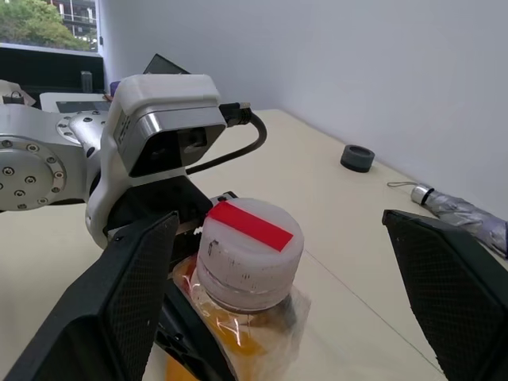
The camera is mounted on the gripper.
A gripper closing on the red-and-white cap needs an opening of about 4 cm.
